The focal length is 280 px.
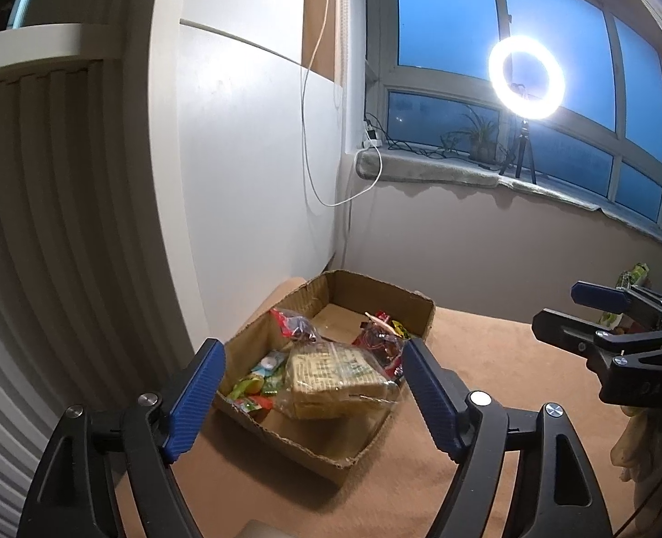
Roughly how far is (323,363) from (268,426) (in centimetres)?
8.9

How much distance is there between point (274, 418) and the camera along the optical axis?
0.254m

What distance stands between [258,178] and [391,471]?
392mm

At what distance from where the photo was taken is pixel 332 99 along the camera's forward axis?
2.016ft

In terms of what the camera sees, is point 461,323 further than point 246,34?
Yes

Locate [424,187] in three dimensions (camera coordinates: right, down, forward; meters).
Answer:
(0.268, -0.231, 0.752)

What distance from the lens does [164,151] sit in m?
0.193

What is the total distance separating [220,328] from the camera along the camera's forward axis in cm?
34.6

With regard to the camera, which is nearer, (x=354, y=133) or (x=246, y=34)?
(x=246, y=34)

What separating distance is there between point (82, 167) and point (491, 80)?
3.185ft

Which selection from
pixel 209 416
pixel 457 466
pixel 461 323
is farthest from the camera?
pixel 461 323

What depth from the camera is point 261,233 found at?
41.7 centimetres

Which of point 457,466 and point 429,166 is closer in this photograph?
point 457,466

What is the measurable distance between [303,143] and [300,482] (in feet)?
1.728

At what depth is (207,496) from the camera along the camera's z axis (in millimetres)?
169

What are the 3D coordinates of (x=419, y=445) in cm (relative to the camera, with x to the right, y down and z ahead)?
(9.2, 17.7, 23.4)

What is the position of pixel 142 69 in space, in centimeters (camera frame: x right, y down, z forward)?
(-14.6, -15.9, 14.2)

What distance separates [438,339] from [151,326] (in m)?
0.390

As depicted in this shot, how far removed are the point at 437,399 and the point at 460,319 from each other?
38.8cm

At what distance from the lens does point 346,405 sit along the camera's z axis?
0.685 feet

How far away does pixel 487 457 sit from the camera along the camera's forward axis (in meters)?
0.050

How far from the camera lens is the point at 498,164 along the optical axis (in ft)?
3.802

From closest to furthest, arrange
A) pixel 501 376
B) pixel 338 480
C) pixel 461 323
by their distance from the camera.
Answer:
pixel 338 480 → pixel 501 376 → pixel 461 323
